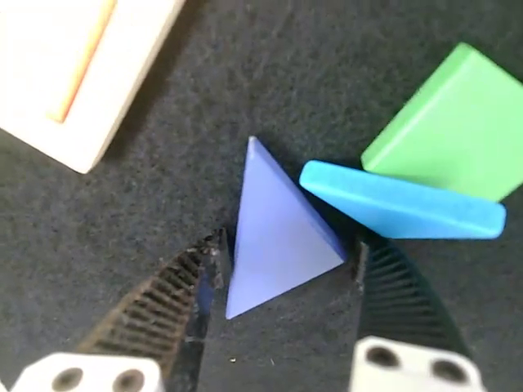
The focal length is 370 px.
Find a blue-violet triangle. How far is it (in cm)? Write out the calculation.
Location: (273, 228)
Edges: (237, 227), (338, 240)
Size in pixels = sqrt((338 - 237)^2 + (240 - 227)^2) = 102 px
Real size: about 3.4 cm
Depth = focal length * real size / size in pixels = 370 * 3.4 / 102 = 12.3 cm
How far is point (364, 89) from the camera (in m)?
0.099
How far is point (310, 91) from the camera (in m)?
0.100
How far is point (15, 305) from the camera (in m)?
0.150
